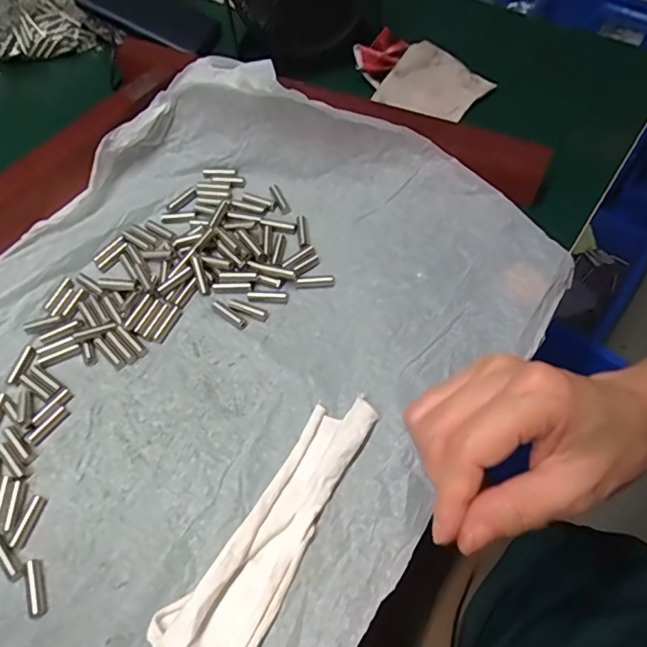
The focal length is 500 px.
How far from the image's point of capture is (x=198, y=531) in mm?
283

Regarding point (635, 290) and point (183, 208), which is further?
point (635, 290)

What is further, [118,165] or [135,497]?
[118,165]

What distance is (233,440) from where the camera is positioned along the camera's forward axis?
30.9 centimetres

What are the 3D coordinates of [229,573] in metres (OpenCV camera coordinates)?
(-0.049, 0.131, 0.263)

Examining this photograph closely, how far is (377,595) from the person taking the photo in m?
0.259

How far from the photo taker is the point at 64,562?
0.281 metres

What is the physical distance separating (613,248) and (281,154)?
1145 mm

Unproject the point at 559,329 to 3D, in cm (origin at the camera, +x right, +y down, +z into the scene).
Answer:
(40.6, 1.0, 86.1)

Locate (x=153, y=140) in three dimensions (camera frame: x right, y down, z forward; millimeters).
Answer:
(-144, -156, 428)

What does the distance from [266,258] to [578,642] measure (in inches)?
12.69

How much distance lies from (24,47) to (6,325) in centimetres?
32.5

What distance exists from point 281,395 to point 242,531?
85mm

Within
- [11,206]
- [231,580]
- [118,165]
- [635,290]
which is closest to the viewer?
[231,580]

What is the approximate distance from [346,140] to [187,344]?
20.0 centimetres

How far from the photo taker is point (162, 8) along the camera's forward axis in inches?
21.34

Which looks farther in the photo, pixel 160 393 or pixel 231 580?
pixel 160 393

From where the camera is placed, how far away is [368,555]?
0.268 m

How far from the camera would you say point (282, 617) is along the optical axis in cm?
26.0

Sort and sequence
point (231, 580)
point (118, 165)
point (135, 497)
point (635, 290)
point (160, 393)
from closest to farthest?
point (231, 580) → point (135, 497) → point (160, 393) → point (118, 165) → point (635, 290)

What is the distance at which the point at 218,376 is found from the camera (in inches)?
13.11

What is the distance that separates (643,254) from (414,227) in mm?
1159

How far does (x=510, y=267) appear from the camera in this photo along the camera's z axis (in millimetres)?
362
